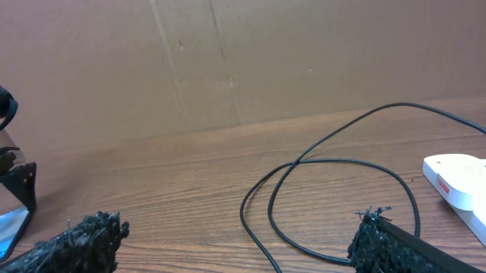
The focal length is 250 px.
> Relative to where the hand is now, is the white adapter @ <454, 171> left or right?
Right.
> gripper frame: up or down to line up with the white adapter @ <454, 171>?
Down.
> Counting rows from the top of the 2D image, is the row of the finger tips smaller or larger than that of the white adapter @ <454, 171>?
Larger.
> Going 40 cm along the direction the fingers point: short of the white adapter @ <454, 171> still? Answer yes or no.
No.
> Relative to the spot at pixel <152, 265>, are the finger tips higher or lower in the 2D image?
Higher.
